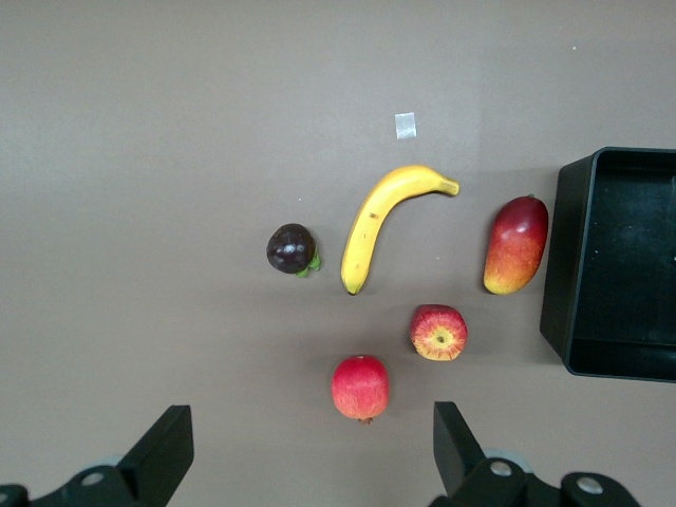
So how far away from us is the surface at 432,468 in this picture? -> approximately 57.4 cm
Estimate the distance from the camera to the surface at 118,356. -> approximately 59.0 cm
Please verify whether the lens is less than 30 cm from the surface at 198,229. (yes/no) -> no
Taking 100 cm as the threshold, is the surface at 313,35 beyond it from the camera? (yes/no) -> no
Estimate the distance from the camera to the surface at 41,475. -> approximately 63.3 cm
So how far away from us is the surface at 350,222 in this picture? -> approximately 53.2 cm
How far is the surface at 297,361 from the surface at 313,35? -> approximately 42.4 cm
